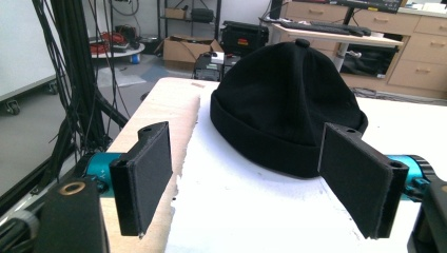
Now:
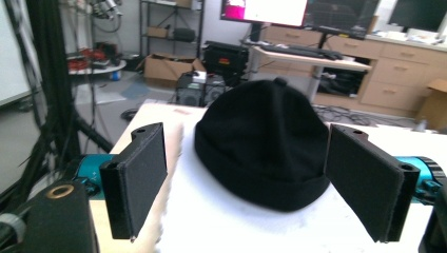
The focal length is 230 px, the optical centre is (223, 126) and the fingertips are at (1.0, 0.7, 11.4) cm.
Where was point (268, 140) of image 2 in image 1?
[287, 104]
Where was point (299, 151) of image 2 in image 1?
[321, 117]
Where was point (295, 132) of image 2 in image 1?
[316, 99]
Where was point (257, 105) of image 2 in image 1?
[277, 69]
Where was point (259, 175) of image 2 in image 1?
[278, 139]
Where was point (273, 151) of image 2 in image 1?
[293, 115]
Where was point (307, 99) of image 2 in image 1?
[331, 63]
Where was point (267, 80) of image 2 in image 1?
[287, 42]
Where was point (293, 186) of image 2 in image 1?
[314, 150]
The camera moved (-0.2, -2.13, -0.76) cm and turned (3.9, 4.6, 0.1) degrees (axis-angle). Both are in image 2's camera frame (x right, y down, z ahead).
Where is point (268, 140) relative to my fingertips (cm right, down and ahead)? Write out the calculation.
Same point in image 1: (287, 104)
Lens distortion: small
Without the rotation = (287, 104) rotated by (-3.9, -4.6, -0.1) degrees = (267, 120)
Parallax in y = 120 - 140 = -20 px
Pixels from centre = 120 - 126 = -6 px
Depth = (focal length · move down - pixels from centre · move ahead) / parallax = (230 · (-2.13) - (-6) · (-0.76)) / (-20) = (-489.9 - 4.56) / (-20) = -494.46 / (-20) = 24.7 cm
Right of the camera = (x - centre x) · depth / focal length = (268 - 223) · 24.7 / 230 = 4.8 cm
Down from the camera = (y - centre y) · depth / focal length = (140 - 126) · 24.7 / 230 = 1.5 cm
From the fingertips = (right, down, depth) - fingertips = (4.8, 1.5, 24.7) - (1.0, 0.7, 11.4) = (3.8, 0.8, 13.3) cm
Between the fingers? no
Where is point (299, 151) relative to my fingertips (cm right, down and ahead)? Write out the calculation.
Same point in image 1: (321, 117)
Lens distortion: small
Without the rotation = (321, 117) rotated by (-3.9, -4.6, -0.1) degrees = (300, 133)
Parallax in y = 133 - 151 = -18 px
Pixels from centre = 133 - 126 = 7 px
Depth = (focal length · move down - pixels from centre · move ahead) / parallax = (230 · (-2.13) - 7 · (-0.76)) / (-18) = (-489.9 - (-5.32)) / (-18) = -484.58 / (-18) = 26.9 cm
Right of the camera = (x - centre x) · depth / focal length = (299 - 223) · 26.9 / 230 = 8.9 cm
Down from the camera = (y - centre y) · depth / focal length = (151 - 126) · 26.9 / 230 = 2.9 cm
From the fingertips = (right, down, depth) - fingertips = (8.9, 2.9, 26.9) - (1.0, 0.7, 11.4) = (7.9, 2.2, 15.5) cm
Between the fingers? no
